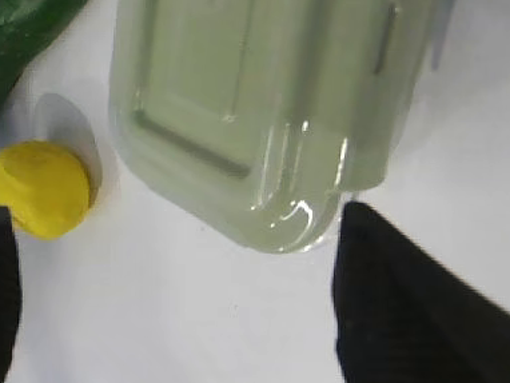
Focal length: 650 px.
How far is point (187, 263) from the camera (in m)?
0.304
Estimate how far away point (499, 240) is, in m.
0.194
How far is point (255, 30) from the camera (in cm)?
18.1
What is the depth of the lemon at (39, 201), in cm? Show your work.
Physical span ≈ 5.0 cm
Endpoints: (39, 142), (39, 236)
Span in the image = 236 - 142 = 94 px
Depth = focal length · physical span / span in the image = 650 · 5.0 / 94 = 34.6 cm
